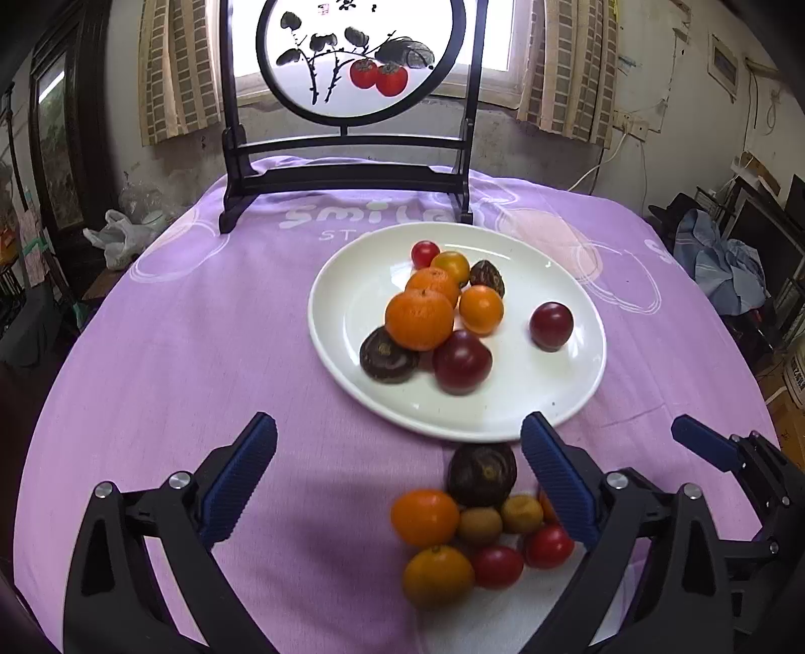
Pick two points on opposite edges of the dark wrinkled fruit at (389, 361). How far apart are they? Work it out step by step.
Physical size ≈ 4.0 cm
Opposite edges: (364, 342), (409, 376)
Size in pixels = √((409 − 364)² + (376 − 342)²) = 56 px
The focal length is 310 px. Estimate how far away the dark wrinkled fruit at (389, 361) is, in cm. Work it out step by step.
Depth = focal length × physical size / size in pixels = 310 × 4.0 / 56 = 22.1 cm
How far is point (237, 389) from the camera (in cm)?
21.1
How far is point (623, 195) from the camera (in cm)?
91.6
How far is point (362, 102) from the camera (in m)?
0.317
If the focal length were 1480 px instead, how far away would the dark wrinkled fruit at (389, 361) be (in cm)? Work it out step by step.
Depth = focal length × physical size / size in pixels = 1480 × 4.0 / 56 = 105.7 cm
